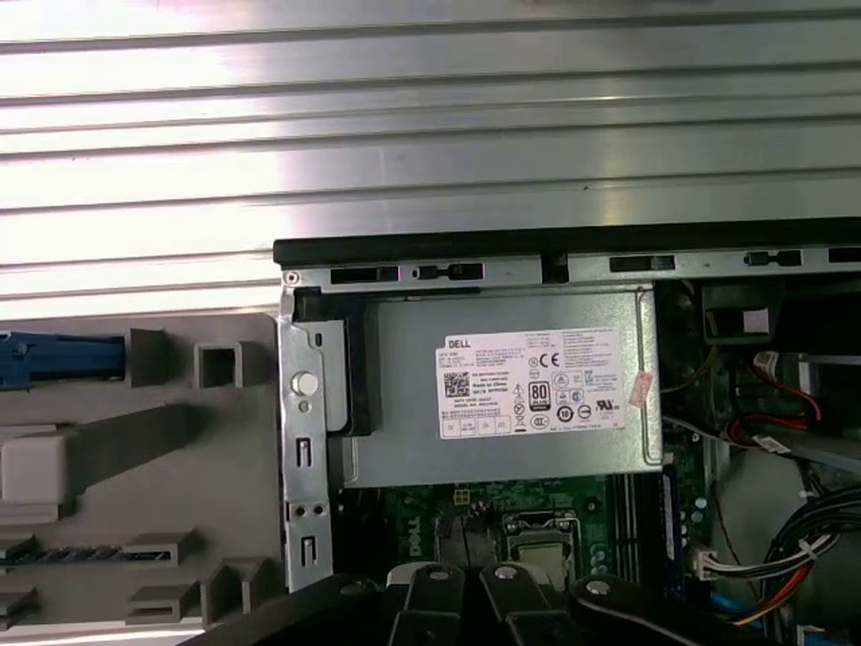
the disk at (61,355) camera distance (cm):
28
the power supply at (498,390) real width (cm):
8
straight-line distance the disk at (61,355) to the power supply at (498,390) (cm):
23
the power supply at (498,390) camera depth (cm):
22
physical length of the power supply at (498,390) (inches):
4
